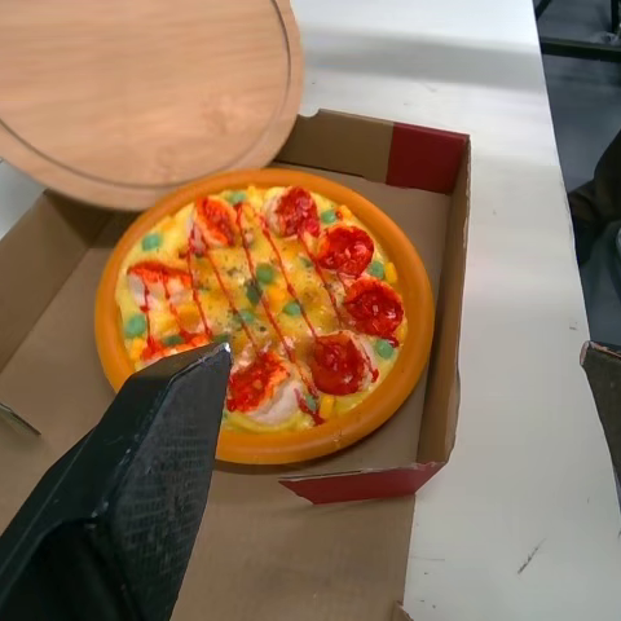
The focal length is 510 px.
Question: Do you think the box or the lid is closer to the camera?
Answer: the box

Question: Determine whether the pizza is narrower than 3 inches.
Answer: no

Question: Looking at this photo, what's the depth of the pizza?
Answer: 10.5 inches

